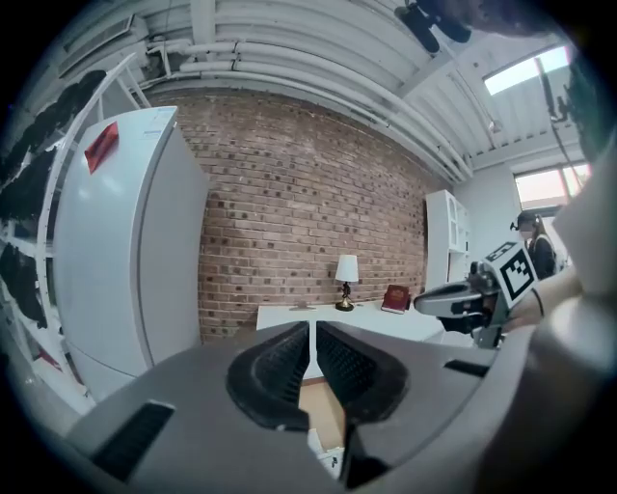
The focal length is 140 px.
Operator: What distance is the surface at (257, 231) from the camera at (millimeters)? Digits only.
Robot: 895
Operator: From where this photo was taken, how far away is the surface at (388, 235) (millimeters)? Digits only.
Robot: 1238
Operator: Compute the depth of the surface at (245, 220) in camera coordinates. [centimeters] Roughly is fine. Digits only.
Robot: 87
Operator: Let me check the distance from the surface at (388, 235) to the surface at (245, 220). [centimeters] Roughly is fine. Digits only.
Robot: 120
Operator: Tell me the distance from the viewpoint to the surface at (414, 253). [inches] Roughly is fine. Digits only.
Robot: 54
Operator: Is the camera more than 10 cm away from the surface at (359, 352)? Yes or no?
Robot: no
